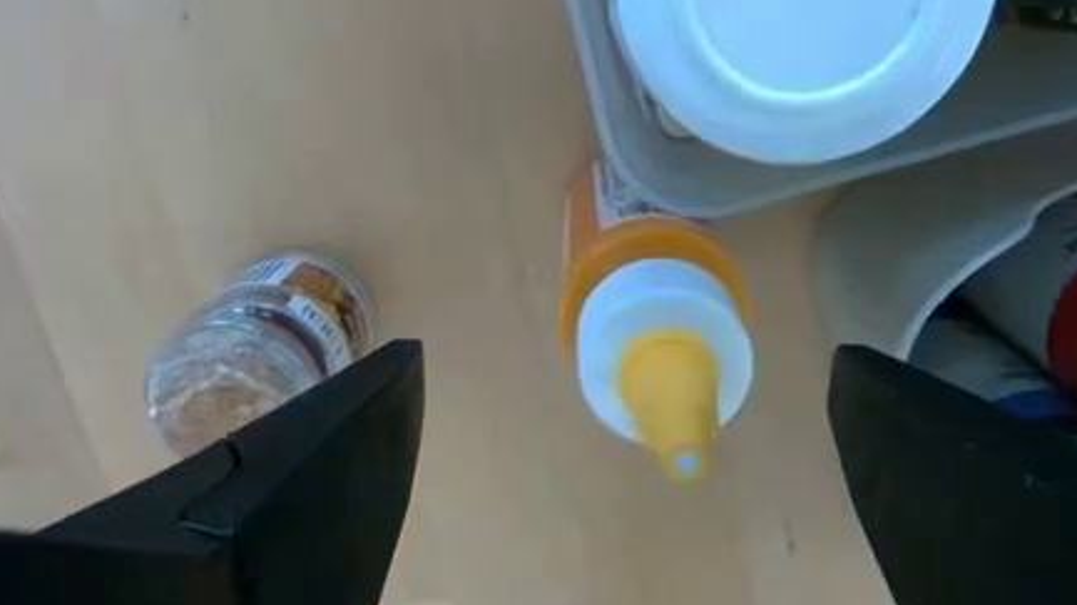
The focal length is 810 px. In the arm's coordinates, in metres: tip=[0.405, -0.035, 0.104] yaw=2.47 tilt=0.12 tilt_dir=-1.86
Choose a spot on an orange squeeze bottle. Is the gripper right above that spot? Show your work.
Orange squeeze bottle: at (655, 319)
Where the gripper would land: (620, 345)
Error right in the picture ~ 0.005 m
Error up in the picture ~ 0.004 m
Picture right, in the arm's axes = (cos(yaw), sin(yaw)) = (cos(2.47), sin(2.47)) = (-0.783, 0.622)
Picture up, in the arm's axes = (-sin(yaw), cos(yaw)) = (-0.622, -0.783)
Move = error right * picture right + error up * picture up = 0.005 * (-0.783, 0.622) + 0.004 * (-0.622, -0.783) = (-0.006, 0.000) m
Target = tip + move = (0.405, -0.035) + (-0.006, 0.000) = (0.399, -0.035) m
Distance to move = sqrt((-0.006)**2 + 0.000**2) = 0.006 m
Lined up (within 0.02 m)? 0.006 < 0.02, so yes
